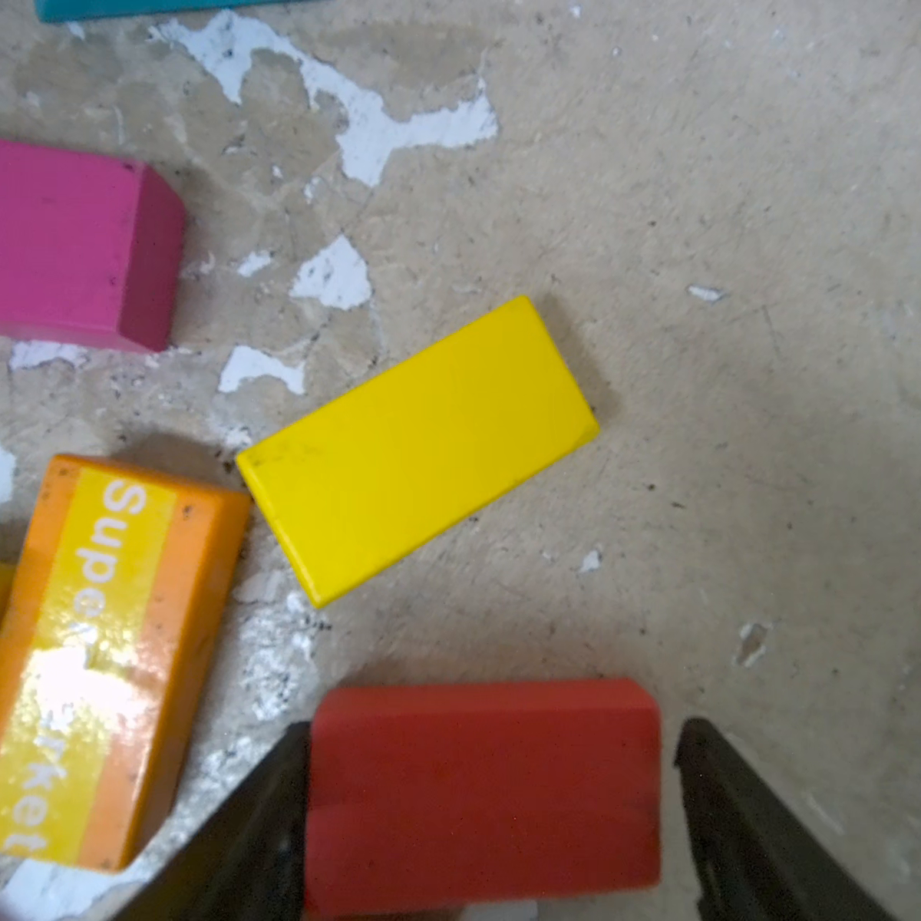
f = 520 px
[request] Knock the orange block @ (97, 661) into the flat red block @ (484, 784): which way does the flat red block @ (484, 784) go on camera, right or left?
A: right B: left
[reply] A
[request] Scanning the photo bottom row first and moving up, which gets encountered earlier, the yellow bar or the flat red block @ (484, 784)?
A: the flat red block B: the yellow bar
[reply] A
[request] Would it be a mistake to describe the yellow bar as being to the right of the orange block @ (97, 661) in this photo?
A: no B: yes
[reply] A
